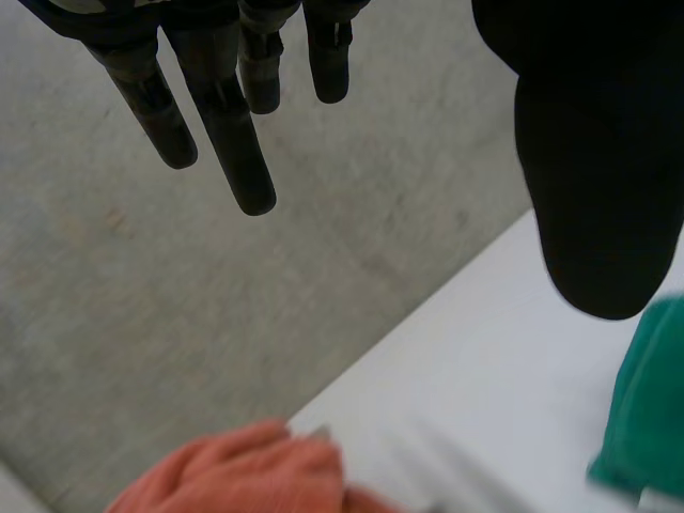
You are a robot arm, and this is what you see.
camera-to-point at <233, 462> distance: 33.2 cm
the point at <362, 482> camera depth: 39.2 cm
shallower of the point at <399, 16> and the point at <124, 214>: the point at <124, 214>
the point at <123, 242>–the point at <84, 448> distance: 30.7 cm
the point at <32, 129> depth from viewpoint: 59.8 cm
